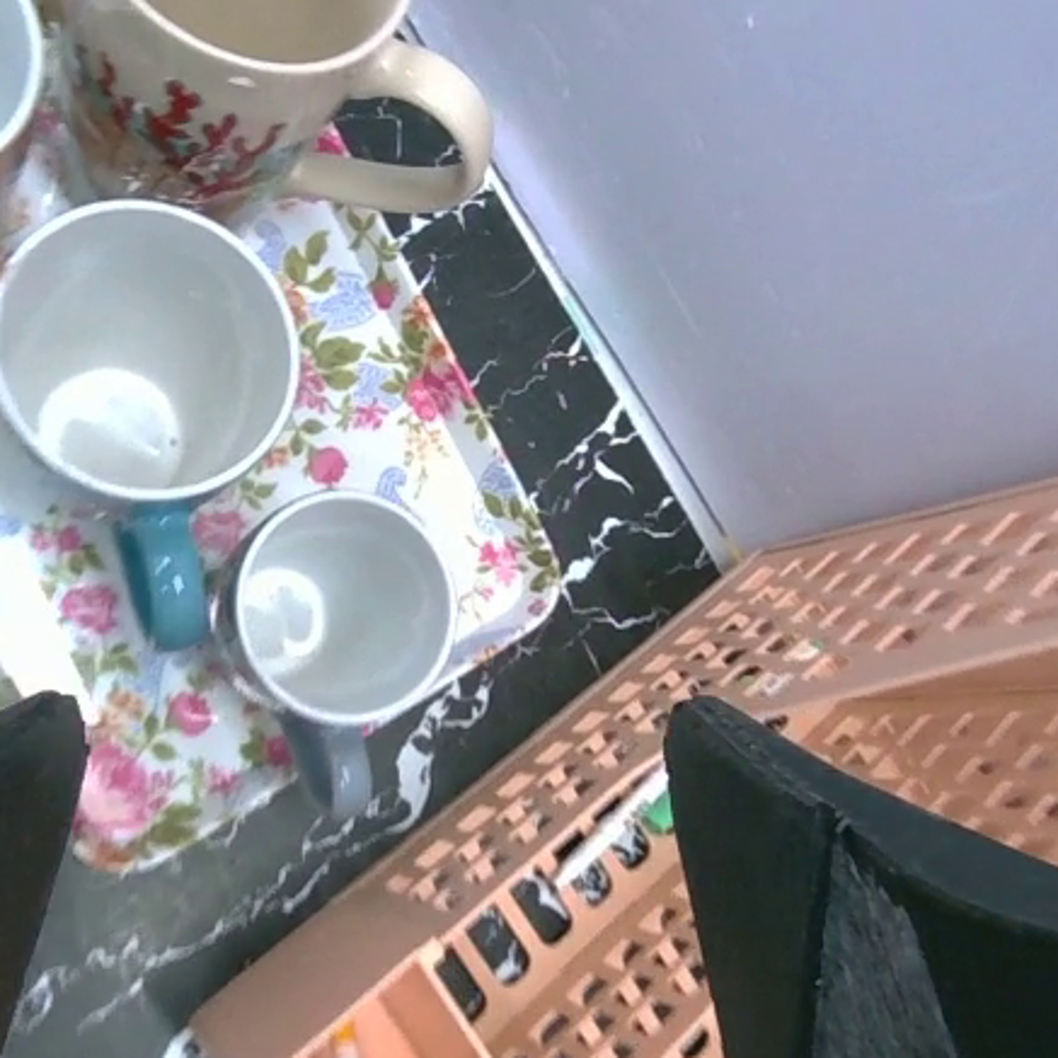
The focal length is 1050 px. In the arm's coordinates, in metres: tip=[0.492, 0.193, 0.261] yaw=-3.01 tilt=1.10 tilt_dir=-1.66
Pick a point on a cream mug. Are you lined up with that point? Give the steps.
Cream mug: pixel (211, 83)
Where the gripper would land if lowered vertically: (128, 758)
Offset right in the picture ~ -0.005 m, ignoring height (the point only appears right of the landing spot because of the viewpoint)
Offset up in the picture ~ 0.169 m
Picture right, in the arm's axes = (cos(yaw), sin(yaw)) = (cos(-3.01), sin(-3.01)) = (-0.991, -0.131)
Picture up, in the arm's axes = (-sin(yaw), cos(yaw)) = (0.131, -0.991)
Move = offset right * picture right + offset up * picture up = -0.005 * (-0.991, -0.131) + 0.169 * (0.131, -0.991) = (0.027, -0.167) m
Target = tip + move = (0.492, 0.193) + (0.027, -0.167) = (0.519, 0.026) m
Length of the move = sqrt(0.027**2 + (-0.167)**2) = 0.169 m
Lined up (within 0.02 m)? 0.169 >= 0.02, so no
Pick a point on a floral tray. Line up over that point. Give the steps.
Floral tray: pixel (3, 555)
Where the gripper would land if lowered vertically: (128, 758)
Offset right in the picture ~ -0.045 m
Offset up in the picture ~ 0.067 m
Picture right, in the arm's axes = (cos(yaw), sin(yaw)) = (cos(-3.01), sin(-3.01)) = (-0.991, -0.131)
Picture up, in the arm's axes = (-sin(yaw), cos(yaw)) = (0.131, -0.991)
Move = offset right * picture right + offset up * picture up = -0.045 * (-0.991, -0.131) + 0.067 * (0.131, -0.991) = (0.053, -0.061) m
Target = tip + move = (0.492, 0.193) + (0.053, -0.061) = (0.545, 0.132) m
Length of the move = sqrt(0.053**2 + (-0.061)**2) = 0.081 m
Lined up before moving (within 0.02 m)? 0.081 >= 0.02, so no
